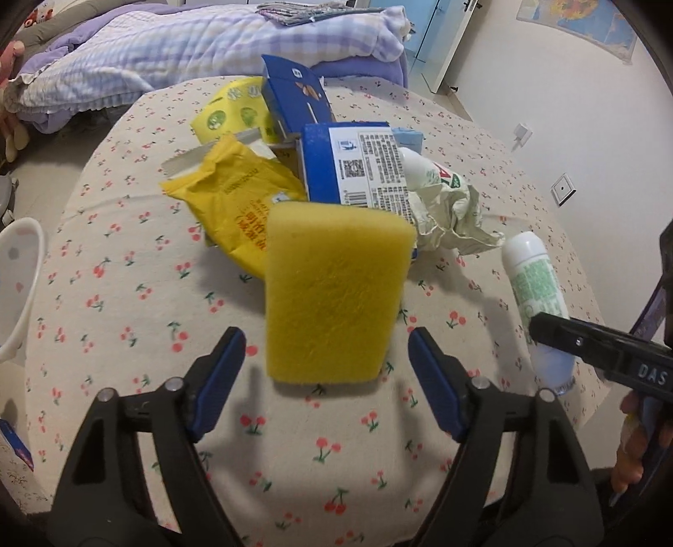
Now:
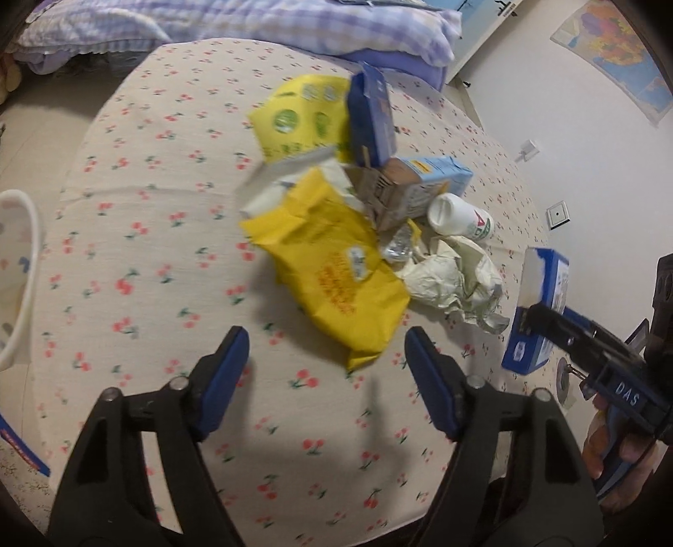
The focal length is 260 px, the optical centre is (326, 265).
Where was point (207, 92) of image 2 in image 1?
[177, 123]
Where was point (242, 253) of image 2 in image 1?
[191, 235]
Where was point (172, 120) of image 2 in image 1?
[147, 148]
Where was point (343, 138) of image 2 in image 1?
[269, 124]
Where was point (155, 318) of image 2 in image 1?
[118, 293]
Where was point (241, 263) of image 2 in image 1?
[190, 243]
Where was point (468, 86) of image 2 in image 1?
[456, 91]
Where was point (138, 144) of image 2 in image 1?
[120, 170]
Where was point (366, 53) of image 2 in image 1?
[322, 66]
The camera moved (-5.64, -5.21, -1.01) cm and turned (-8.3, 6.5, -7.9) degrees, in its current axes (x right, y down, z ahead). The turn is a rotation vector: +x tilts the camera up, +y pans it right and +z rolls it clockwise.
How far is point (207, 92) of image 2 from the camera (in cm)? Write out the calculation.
In image 1: (177, 123)
Lens distortion: too large to triangulate
Depth by eye: about 20.6 cm
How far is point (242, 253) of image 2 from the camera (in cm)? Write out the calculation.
In image 1: (191, 235)
Lens distortion: too large to triangulate
Depth by eye: about 16.5 cm
